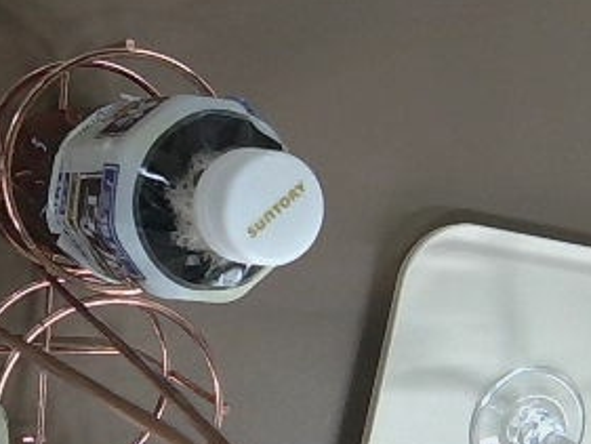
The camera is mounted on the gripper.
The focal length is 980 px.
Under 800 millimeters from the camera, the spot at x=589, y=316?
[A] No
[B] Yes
B
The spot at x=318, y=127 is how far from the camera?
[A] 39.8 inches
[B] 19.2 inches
B
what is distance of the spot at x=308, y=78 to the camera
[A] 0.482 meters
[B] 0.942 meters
A
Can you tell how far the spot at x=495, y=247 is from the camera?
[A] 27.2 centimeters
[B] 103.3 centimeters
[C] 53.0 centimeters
C
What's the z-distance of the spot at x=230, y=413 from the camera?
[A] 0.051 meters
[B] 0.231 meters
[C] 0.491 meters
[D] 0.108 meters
C
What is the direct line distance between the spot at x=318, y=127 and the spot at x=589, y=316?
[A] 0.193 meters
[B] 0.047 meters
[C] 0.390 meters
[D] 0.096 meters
A
